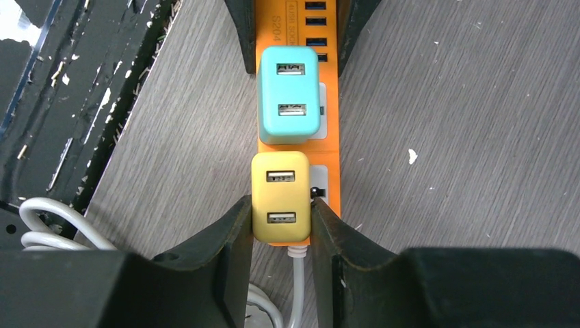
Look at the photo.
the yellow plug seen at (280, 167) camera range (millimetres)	129
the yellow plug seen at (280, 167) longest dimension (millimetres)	40
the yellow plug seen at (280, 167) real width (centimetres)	2.5
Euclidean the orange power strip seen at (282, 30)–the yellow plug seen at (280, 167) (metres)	0.089
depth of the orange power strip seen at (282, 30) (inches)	6.7
